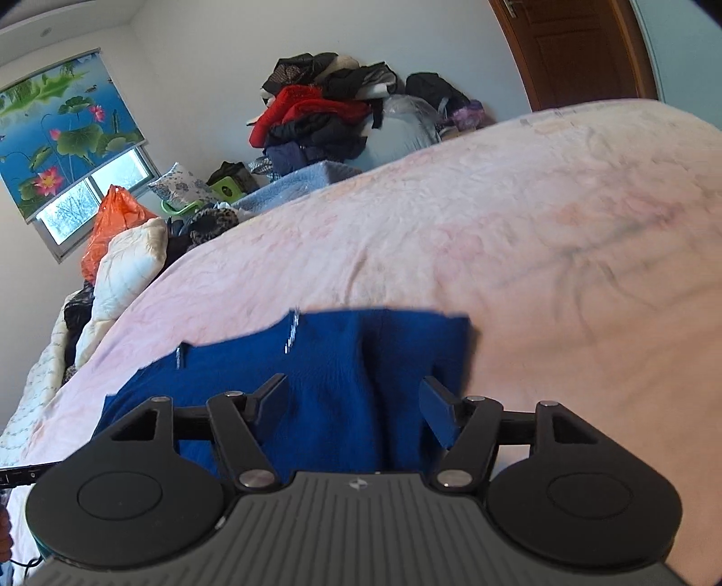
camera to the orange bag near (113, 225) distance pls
1.006 meters.
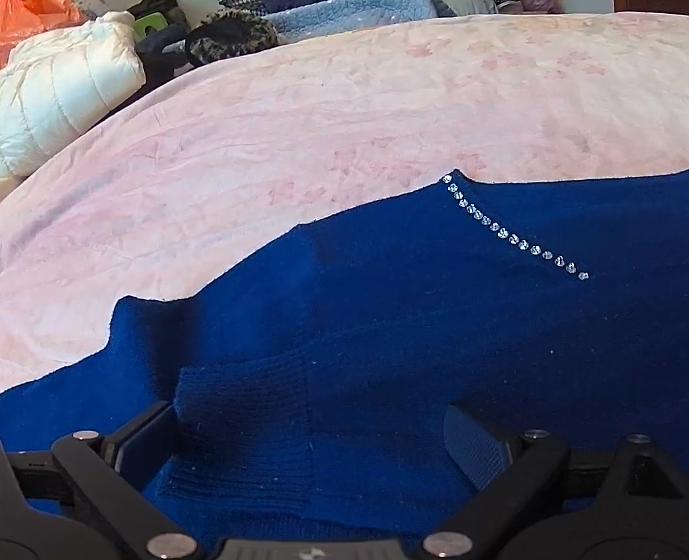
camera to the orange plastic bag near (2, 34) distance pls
0.675 meters.
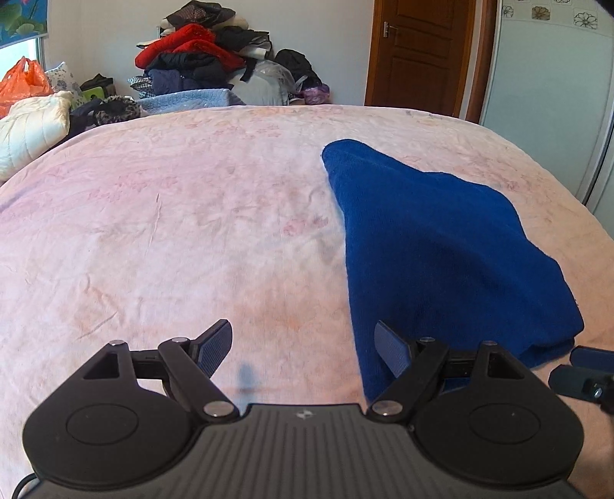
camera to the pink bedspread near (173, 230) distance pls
0.265 meters.
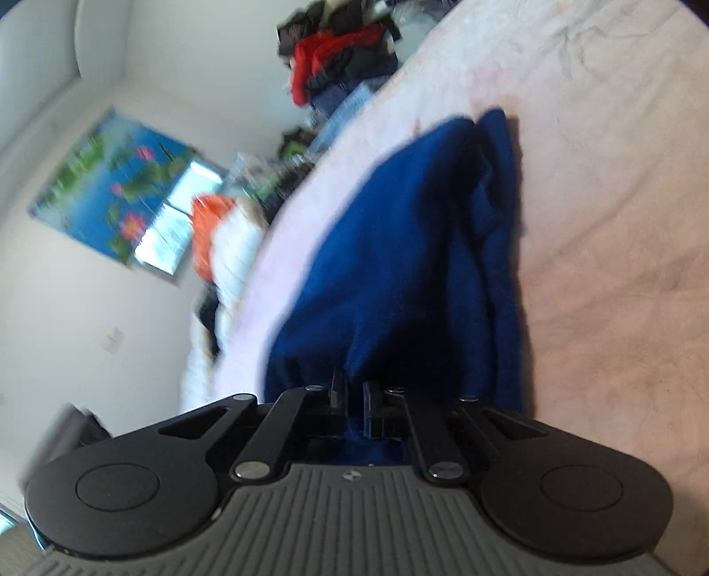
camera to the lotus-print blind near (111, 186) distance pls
2.060 meters.
